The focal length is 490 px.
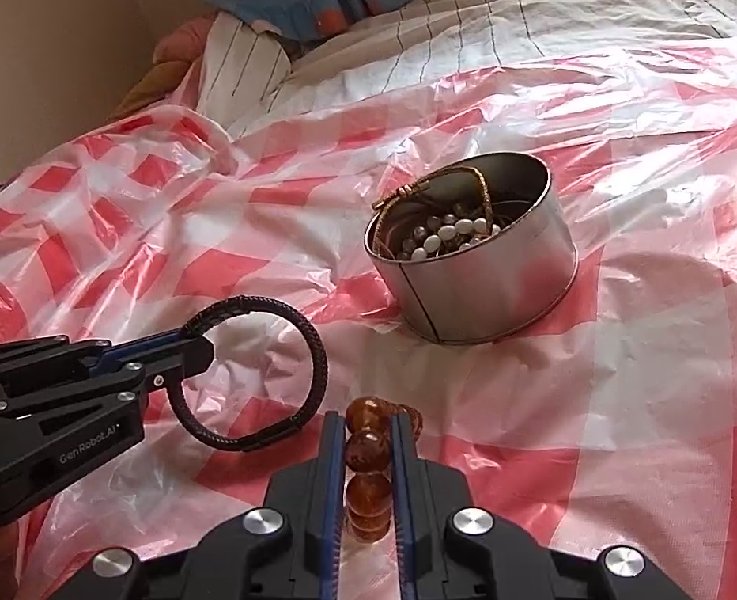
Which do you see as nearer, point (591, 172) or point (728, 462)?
point (728, 462)

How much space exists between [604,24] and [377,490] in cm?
67.0

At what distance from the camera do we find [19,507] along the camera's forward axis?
0.107m

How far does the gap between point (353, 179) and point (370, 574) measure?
29.2cm

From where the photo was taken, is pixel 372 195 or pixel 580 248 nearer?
pixel 580 248

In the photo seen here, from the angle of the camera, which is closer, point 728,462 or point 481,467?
point 728,462

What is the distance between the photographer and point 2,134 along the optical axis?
76.1 cm

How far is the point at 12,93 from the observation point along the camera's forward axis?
774 mm

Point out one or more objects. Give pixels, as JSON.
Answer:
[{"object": "amber bead bracelet", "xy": [367, 450]}]

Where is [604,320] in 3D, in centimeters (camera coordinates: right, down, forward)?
(9.5, 0.8, 18.1)

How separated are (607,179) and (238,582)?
0.883ft

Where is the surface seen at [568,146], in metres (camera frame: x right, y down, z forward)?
(0.134, -0.104, 0.299)

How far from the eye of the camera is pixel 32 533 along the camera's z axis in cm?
19.5

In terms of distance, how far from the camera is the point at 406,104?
1.518 ft

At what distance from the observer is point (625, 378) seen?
0.158 m

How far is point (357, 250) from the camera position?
0.323 m

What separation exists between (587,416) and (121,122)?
27.72 inches

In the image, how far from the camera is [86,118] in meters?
0.960
